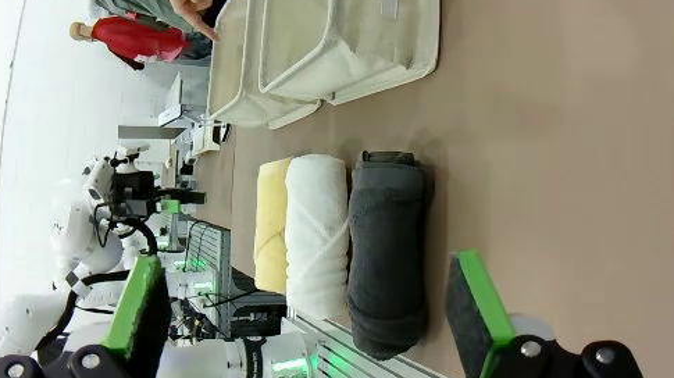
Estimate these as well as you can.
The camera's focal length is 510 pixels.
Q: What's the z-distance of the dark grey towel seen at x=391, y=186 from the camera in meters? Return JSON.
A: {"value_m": 0.485}
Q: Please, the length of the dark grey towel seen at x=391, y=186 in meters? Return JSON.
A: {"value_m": 0.213}
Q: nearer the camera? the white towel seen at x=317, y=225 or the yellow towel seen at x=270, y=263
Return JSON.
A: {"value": "white towel"}
